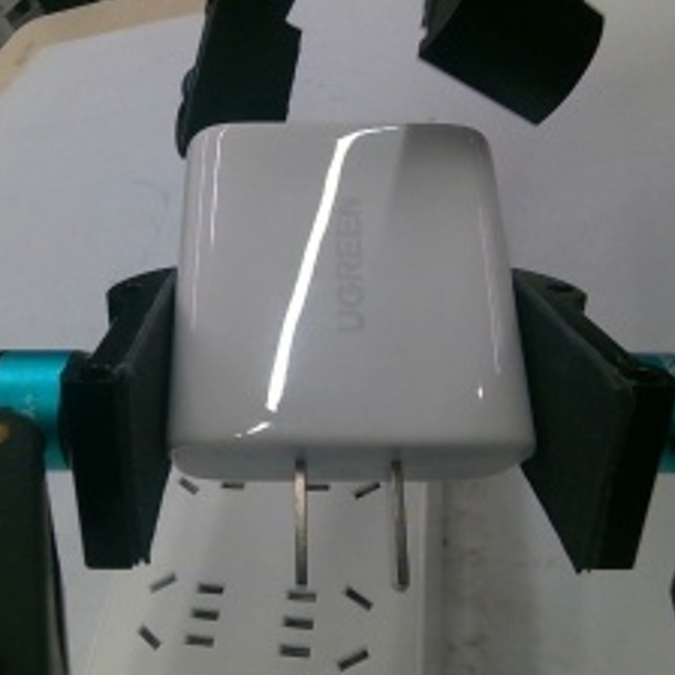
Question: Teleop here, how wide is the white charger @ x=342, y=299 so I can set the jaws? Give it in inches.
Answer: 1.9 inches.

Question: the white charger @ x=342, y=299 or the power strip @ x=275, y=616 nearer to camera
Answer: The white charger.

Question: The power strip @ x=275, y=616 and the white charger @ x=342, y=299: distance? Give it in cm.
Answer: 10.3 centimetres.

